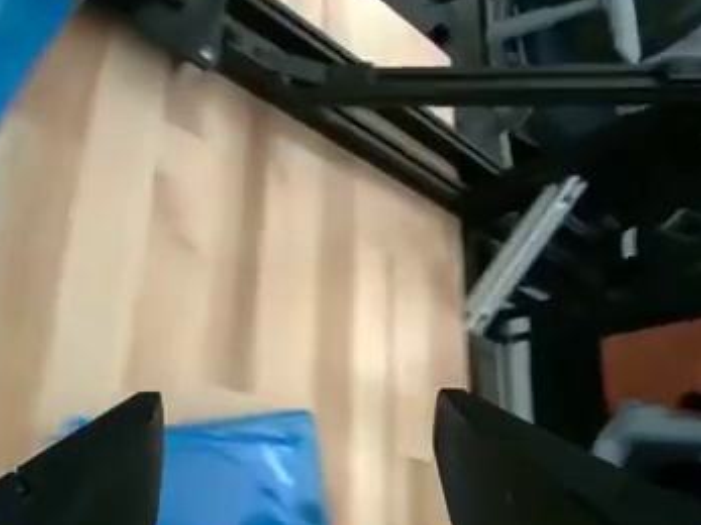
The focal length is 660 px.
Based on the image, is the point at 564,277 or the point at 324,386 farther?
the point at 564,277

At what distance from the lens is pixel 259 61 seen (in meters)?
0.452

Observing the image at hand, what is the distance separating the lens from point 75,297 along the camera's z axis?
323mm

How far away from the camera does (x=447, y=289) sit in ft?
1.926

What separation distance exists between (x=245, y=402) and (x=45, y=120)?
0.197 m

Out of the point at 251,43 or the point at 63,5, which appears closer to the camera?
the point at 63,5

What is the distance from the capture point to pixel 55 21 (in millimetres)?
255

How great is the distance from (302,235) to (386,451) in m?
0.164

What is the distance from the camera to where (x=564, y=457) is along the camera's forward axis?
0.083 metres

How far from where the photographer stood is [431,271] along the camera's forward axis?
1.893 ft

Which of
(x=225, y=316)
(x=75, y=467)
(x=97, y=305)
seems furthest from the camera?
(x=225, y=316)

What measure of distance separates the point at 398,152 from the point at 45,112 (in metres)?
0.301

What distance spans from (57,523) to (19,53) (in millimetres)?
231

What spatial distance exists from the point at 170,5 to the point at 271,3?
0.342ft

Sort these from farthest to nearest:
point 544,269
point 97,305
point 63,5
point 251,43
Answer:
1. point 544,269
2. point 251,43
3. point 97,305
4. point 63,5

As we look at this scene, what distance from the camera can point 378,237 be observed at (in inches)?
21.04

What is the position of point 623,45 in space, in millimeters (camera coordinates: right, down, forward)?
(684, -551, 1841)

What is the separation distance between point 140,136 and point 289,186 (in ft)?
0.402

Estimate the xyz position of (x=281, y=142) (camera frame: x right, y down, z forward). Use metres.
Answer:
(-0.051, -0.087, 0.482)

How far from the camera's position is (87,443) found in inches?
3.06

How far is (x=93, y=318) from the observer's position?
32.6 cm

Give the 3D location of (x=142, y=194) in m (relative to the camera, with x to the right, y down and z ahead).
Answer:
(-0.122, -0.040, 0.375)

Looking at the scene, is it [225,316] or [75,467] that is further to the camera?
[225,316]
